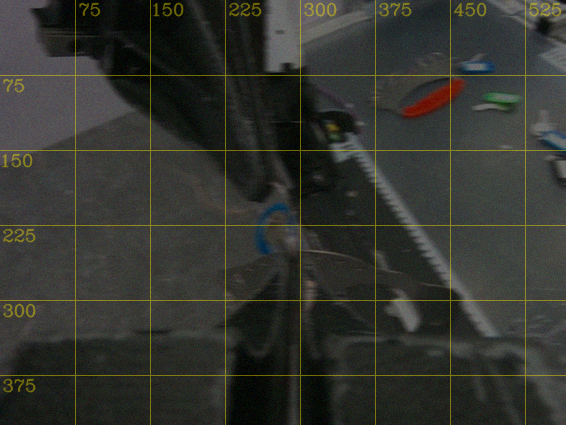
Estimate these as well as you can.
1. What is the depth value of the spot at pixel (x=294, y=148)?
556mm.
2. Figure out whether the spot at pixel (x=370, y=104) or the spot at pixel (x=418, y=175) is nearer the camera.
The spot at pixel (x=418, y=175).
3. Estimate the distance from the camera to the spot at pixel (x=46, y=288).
548mm.
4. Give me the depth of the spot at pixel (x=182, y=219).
564mm.
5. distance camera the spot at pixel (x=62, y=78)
699mm.
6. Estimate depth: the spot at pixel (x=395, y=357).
32mm.
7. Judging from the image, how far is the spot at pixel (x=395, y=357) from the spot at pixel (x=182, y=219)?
554mm.
